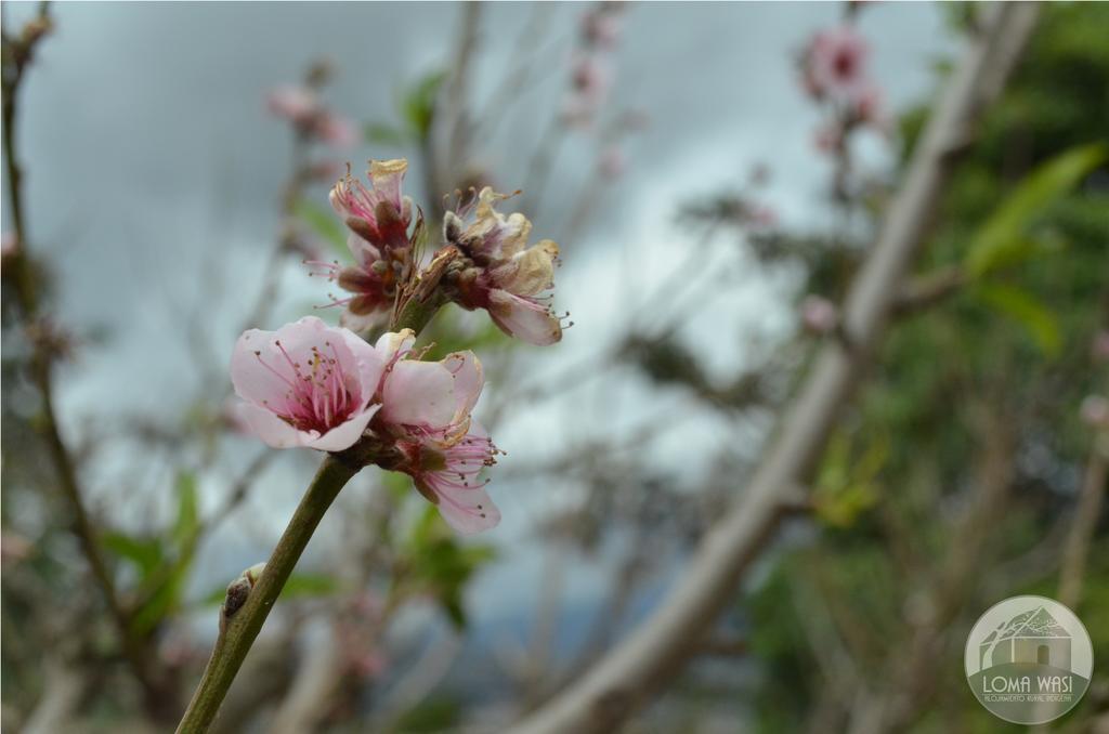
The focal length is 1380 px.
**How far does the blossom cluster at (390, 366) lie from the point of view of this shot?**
24.2 cm

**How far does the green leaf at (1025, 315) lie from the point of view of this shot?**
60.8 cm

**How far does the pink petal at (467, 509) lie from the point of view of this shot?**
26.2 cm

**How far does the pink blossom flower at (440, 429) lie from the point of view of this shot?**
25.1 cm

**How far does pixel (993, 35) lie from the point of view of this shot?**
61.7 cm

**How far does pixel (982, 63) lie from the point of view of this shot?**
61.9 cm

